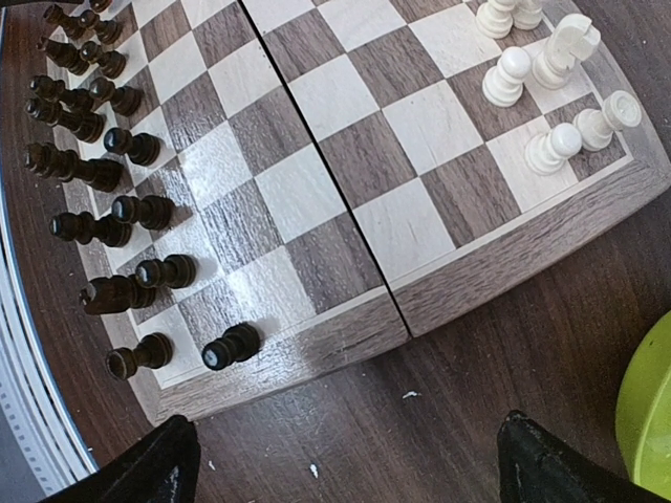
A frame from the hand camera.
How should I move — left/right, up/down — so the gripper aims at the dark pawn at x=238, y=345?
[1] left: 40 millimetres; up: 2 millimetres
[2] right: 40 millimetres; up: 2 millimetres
[1]
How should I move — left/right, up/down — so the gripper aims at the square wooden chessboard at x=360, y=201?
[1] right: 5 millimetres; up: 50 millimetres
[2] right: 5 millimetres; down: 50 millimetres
[1]
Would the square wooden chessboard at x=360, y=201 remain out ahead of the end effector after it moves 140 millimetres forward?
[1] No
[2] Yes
[1]
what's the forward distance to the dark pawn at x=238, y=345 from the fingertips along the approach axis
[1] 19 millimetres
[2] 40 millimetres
[2]
